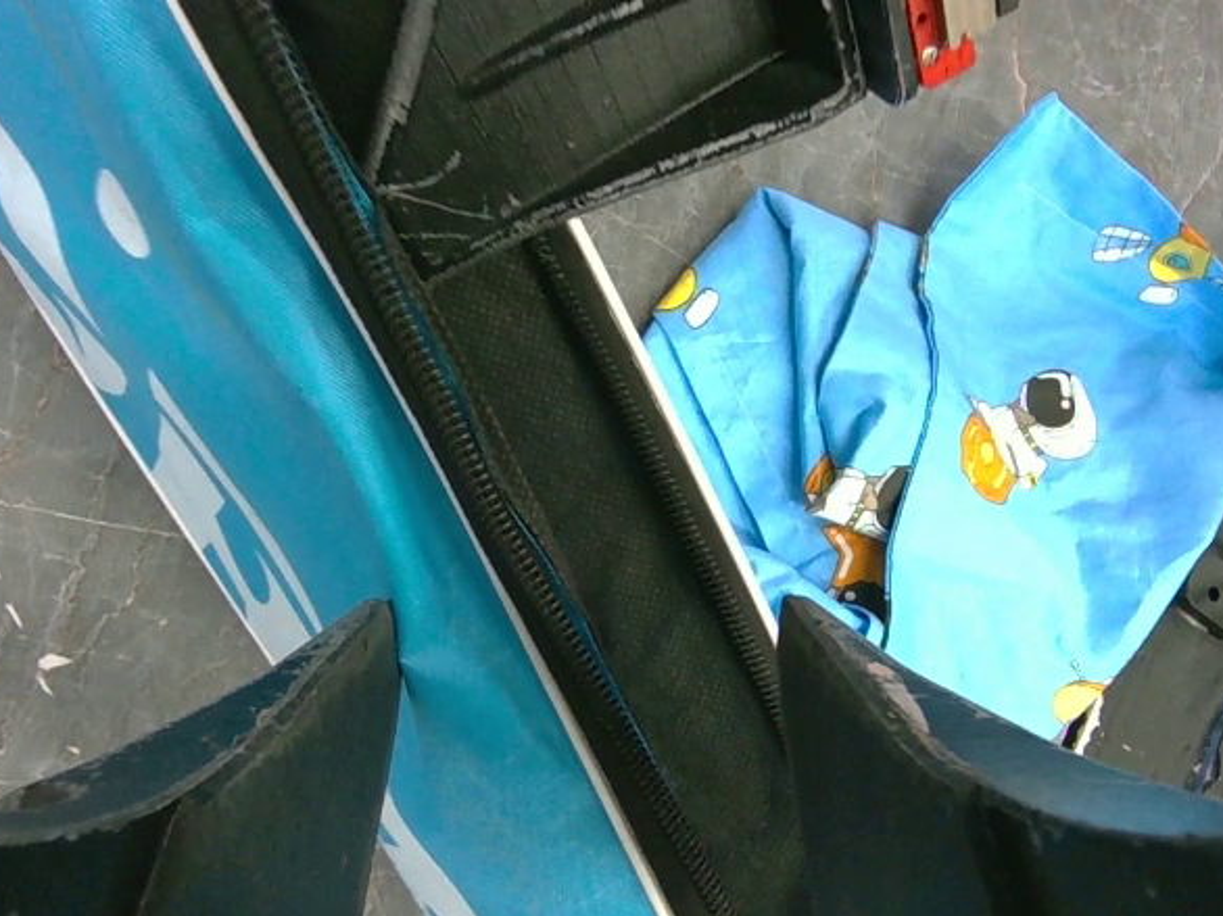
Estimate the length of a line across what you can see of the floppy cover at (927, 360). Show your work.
True size ≈ 21.6 cm
Opposite edges: (755, 198), (1174, 593)
Apparent size = √((1174 − 755)² + (593 − 198)²) = 576 px
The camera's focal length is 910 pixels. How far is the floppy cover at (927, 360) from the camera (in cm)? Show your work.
Depth = focal length × true size / apparent size = 910 × 21.6 / 576 = 34.1 cm
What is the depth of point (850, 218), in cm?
35.3
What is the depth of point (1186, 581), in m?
0.369
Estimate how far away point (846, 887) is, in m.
0.107
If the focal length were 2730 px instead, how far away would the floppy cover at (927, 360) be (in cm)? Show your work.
Depth = focal length × true size / apparent size = 2730 × 21.6 / 576 = 102.4 cm
